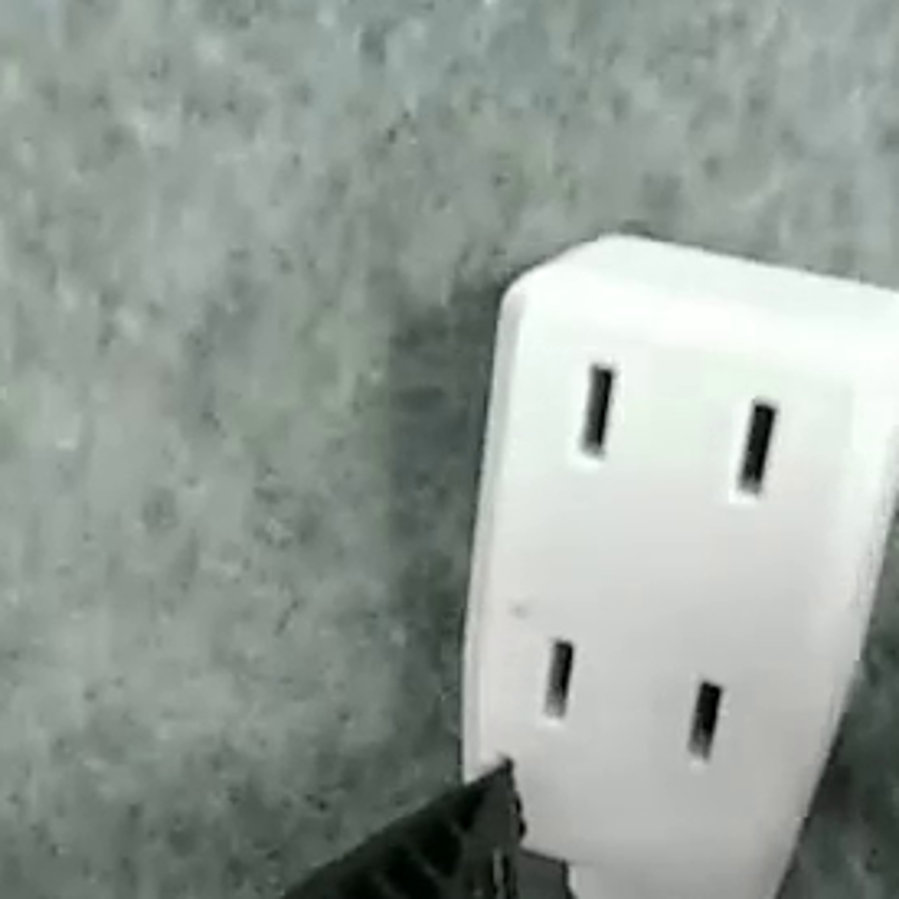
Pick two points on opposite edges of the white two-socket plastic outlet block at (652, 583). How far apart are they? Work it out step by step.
Real span ≈ 3.2 cm
Edge pixels: (471, 547), (868, 628)
Span in pixels = √((868 − 471)² + (628 − 547)²) = 405 px
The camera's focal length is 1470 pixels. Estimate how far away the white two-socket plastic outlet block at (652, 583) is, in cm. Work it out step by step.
Depth = focal length × real span ÷ span in pixels = 1470 × 3.2 ÷ 405 = 11.6 cm
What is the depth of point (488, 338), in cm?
12.5
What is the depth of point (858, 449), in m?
0.106
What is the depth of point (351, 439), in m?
0.129
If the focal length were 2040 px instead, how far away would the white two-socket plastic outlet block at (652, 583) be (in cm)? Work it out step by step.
Depth = focal length × real span ÷ span in pixels = 2040 × 3.2 ÷ 405 = 16.1 cm
